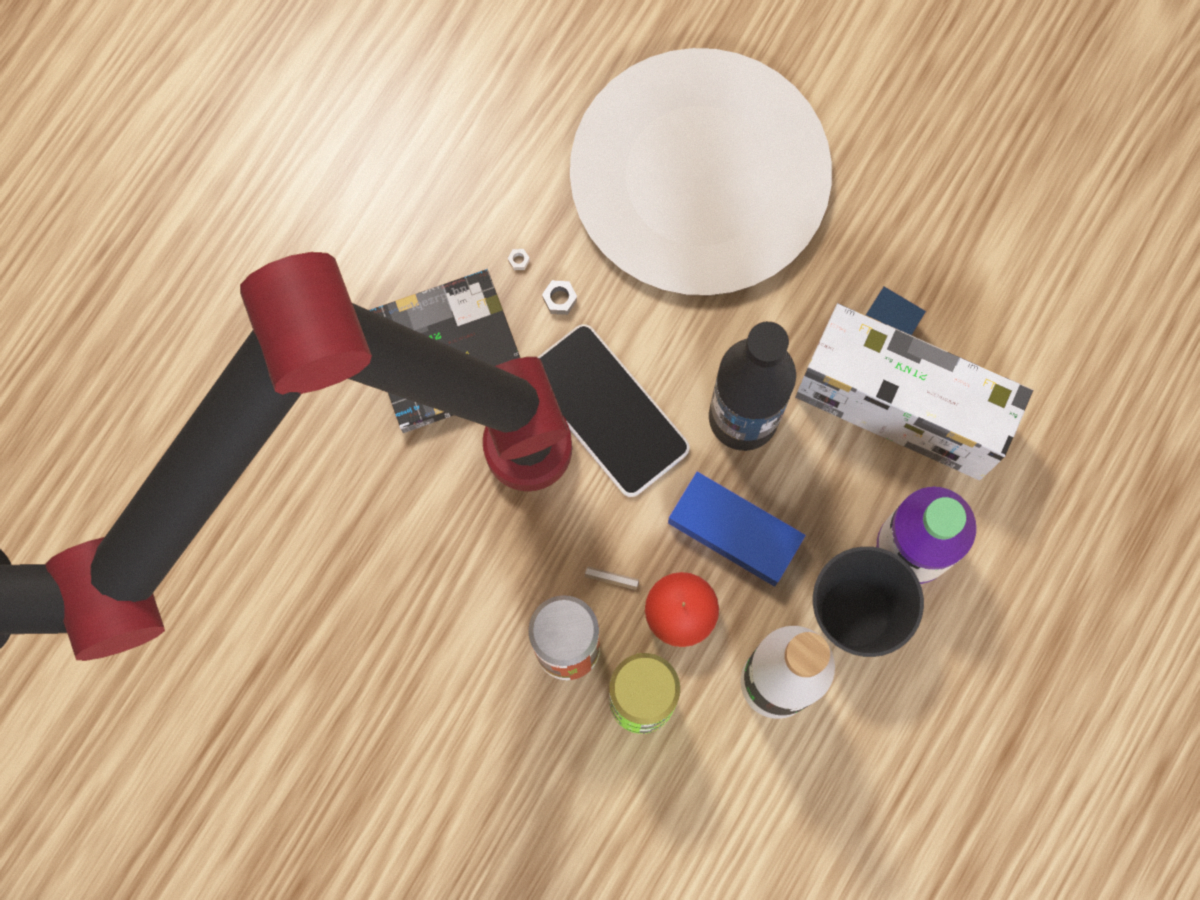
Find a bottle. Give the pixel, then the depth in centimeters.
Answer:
(752, 388), 130.6 centimeters

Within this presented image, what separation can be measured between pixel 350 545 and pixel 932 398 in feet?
1.615

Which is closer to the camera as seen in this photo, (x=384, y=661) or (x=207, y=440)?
(x=207, y=440)

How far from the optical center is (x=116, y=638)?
1.045 m

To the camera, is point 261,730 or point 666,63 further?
point 666,63

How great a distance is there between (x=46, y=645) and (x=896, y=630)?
2.284 feet

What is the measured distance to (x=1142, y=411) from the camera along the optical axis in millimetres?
1472

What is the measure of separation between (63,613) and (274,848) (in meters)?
0.416

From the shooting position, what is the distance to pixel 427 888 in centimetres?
139.1

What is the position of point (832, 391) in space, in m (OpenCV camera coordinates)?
(0.189, -0.047, 1.410)

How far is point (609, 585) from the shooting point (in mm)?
1442

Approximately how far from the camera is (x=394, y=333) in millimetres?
1039

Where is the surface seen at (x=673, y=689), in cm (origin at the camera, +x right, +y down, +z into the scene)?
(5.5, 17.8, 129.1)

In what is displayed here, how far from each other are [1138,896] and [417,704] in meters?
0.599

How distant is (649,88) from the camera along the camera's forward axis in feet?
5.000

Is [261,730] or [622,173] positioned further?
[622,173]

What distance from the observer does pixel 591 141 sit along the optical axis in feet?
4.958

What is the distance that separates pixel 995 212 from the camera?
4.955ft
